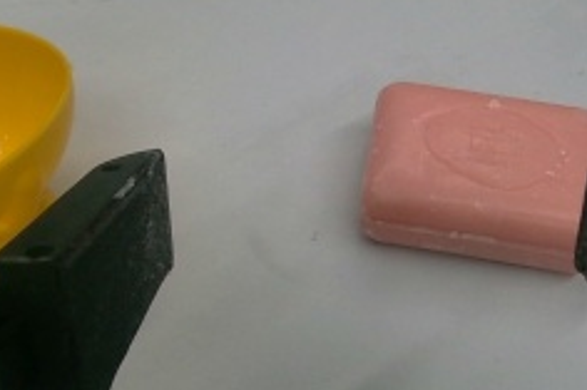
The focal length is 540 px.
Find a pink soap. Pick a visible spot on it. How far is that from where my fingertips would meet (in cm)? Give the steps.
Where the fingertips would meet: at (367, 187), depth ≈ 11.4 cm
Pink soap: at (483, 170), depth ≈ 16.2 cm
Forward = object depth - fingertip depth = 16.2 - 11.4 = 4.8 cm
Right of the fingertips ≈ 3.9 cm
Down from the fingertips ≈ -0.2 cm
Distance = √(forward² + right² + down²) = √(4.8² + 3.9² + (-0.2)²) = 6.2 cm
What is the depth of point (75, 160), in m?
0.19
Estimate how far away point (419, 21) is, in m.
0.24
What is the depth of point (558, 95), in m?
0.22
